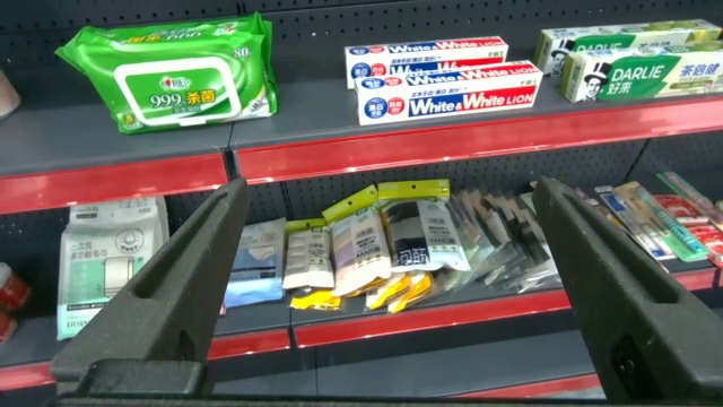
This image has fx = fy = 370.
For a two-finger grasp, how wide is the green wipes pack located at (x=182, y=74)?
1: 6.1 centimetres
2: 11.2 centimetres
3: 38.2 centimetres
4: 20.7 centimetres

2: 11.2 centimetres

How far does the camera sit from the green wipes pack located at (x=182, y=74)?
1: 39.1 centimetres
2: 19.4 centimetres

1: 39.1 centimetres

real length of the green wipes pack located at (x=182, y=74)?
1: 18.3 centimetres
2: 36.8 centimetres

1: 18.3 centimetres

